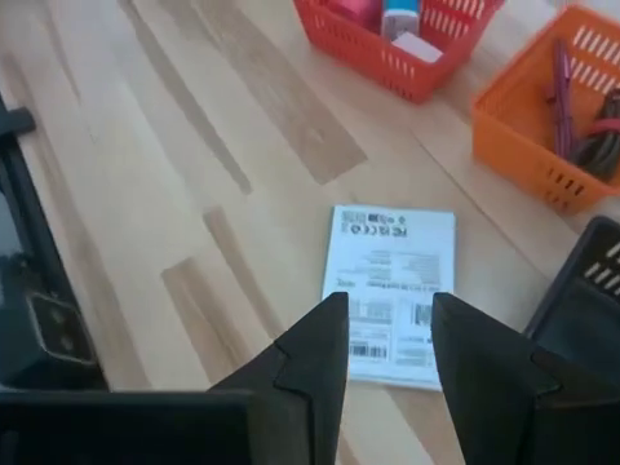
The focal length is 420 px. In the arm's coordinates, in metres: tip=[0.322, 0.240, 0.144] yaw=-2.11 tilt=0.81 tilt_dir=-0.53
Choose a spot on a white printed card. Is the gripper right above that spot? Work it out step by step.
White printed card: pixel (388, 293)
Where the gripper would land: (370, 376)
Error right in the picture ≈ 0.011 m
Error up in the picture ≈ 0.050 m
Picture right, in the arm's axes = (cos(yaw), sin(yaw)) = (cos(-2.11), sin(-2.11)) = (-0.513, -0.858)
Picture up, in the arm's axes = (-sin(yaw), cos(yaw)) = (0.858, -0.513)
Move = error right × picture right + error up × picture up = 0.011 × (-0.513, -0.858) + 0.050 × (0.858, -0.513) = (0.037, -0.035) m
Target = tip + move = (0.322, 0.240) + (0.037, -0.035) = (0.359, 0.205) m
Length of the move = √(0.037² + (-0.035)²) = 0.051 m
Lined up (within 0.02 m)? 0.051 ≥ 0.02, so no
